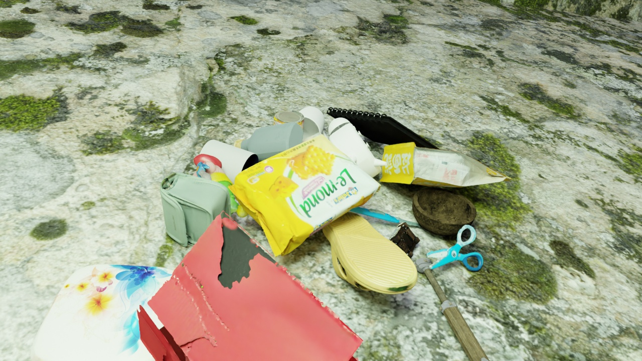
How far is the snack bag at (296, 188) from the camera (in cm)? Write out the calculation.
Endpoints: (272, 252), (378, 182)
Actual size ≈ 22.1 cm
Size in the image = √((378 − 272)² + (252 − 182)²) = 127 px
Focal length ≈ 460 px
Depth = focal length × actual size ÷ size in the image = 460 × 22.1 ÷ 127 = 80.0 cm
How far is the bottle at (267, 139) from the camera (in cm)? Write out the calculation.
Endpoints: (244, 149), (299, 125)
Actual size ≈ 12.7 cm
Size in the image = √((299 − 244)² + (149 − 125)²) = 60 px
Depth = focal length × actual size ÷ size in the image = 460 × 12.7 ÷ 60 = 97.4 cm
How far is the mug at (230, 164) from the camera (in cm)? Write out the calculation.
Endpoints: (210, 139), (243, 170)
Actual size ≈ 9.2 cm
Size in the image = √((243 − 210)² + (170 − 139)²) = 45 px
Depth = focal length × actual size ÷ size in the image = 460 × 9.2 ÷ 45 = 94.0 cm
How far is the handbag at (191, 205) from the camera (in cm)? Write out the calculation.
Endpoints: (186, 174), (186, 246)
Actual size ≈ 12.2 cm
Size in the image = 246 − 174 = 72 px
Depth = focal length × actual size ÷ size in the image = 460 × 12.2 ÷ 72 = 77.9 cm
